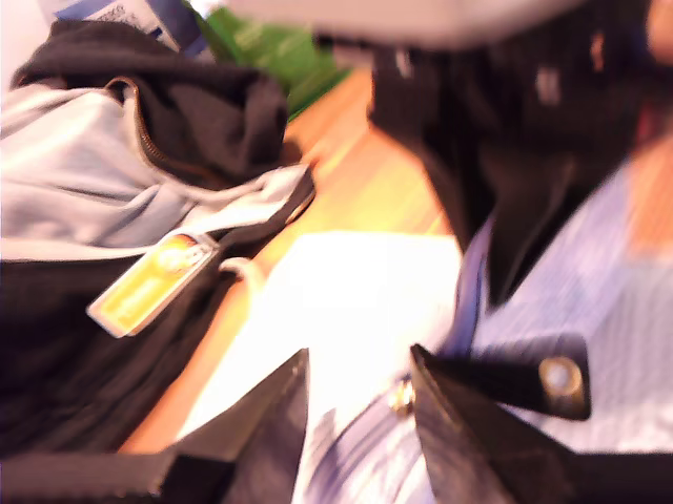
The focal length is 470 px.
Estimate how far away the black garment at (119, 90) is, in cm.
44.9
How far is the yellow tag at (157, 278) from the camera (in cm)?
36.2
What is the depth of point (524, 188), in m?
0.137
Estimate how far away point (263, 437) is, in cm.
9.0
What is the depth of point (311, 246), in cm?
36.0
